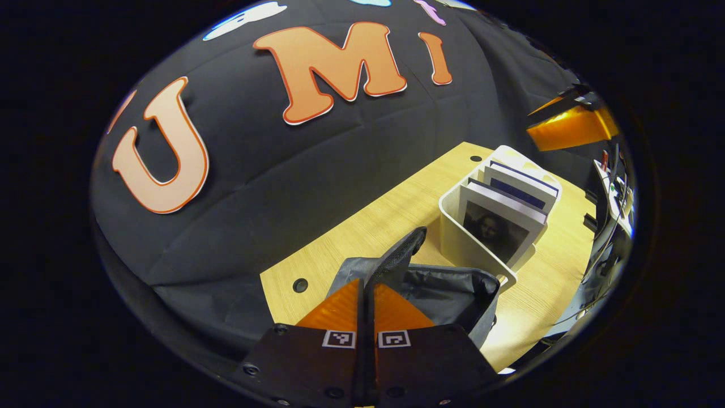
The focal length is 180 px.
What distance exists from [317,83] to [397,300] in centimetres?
44.3

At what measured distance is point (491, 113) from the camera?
0.702 meters

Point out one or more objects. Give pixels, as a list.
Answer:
- schoolbag (447, 294)

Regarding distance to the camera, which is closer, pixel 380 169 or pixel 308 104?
pixel 308 104

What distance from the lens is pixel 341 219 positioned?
623 millimetres

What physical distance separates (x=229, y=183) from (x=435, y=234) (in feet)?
1.845

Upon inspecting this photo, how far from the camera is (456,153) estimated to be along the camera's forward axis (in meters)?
0.764

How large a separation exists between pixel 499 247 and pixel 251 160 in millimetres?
548

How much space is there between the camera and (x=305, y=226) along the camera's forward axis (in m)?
0.545

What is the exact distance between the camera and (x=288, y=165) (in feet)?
1.292

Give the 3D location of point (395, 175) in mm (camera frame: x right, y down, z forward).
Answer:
(130, -139, 659)

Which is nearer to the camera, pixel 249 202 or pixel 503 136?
pixel 249 202

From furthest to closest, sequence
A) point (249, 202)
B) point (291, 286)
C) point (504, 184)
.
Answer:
point (291, 286) → point (249, 202) → point (504, 184)

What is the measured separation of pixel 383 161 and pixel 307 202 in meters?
0.286

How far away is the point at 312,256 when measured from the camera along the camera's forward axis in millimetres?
562

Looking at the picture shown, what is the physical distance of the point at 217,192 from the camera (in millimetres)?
316

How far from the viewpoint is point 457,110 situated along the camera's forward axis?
0.644 metres

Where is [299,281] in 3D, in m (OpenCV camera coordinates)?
(-0.192, 0.260, 0.499)
